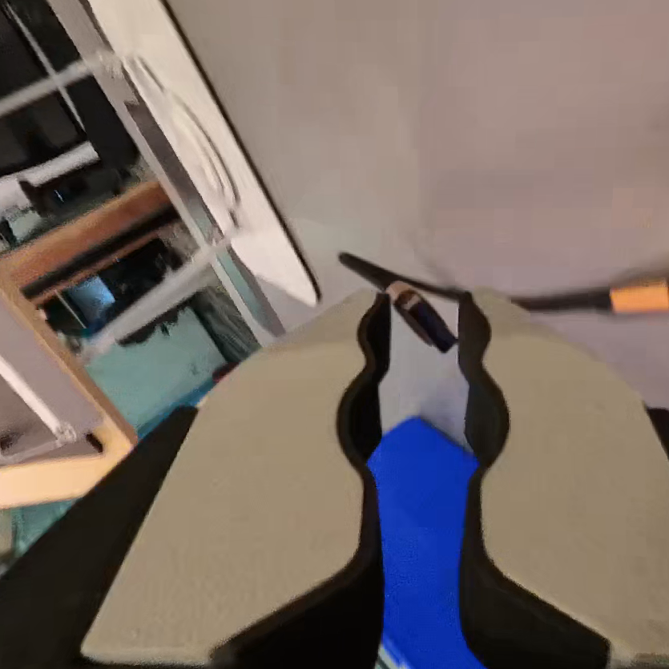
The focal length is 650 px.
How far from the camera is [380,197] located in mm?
274

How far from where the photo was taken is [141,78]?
468 millimetres

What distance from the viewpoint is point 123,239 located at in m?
2.13

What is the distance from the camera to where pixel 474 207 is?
21.4 cm

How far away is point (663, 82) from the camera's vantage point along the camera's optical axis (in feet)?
0.41

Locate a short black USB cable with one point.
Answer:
[562,300]

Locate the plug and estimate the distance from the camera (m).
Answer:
[424, 321], 0.168 m

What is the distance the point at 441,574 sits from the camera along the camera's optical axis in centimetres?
30.4

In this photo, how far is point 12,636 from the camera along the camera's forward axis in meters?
0.07

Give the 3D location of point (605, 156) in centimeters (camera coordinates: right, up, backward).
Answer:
(6.7, 4.3, -14.9)

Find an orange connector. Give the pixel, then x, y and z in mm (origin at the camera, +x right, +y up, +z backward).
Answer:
(642,295), at (82, 10, -158)

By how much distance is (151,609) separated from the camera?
0.228 ft
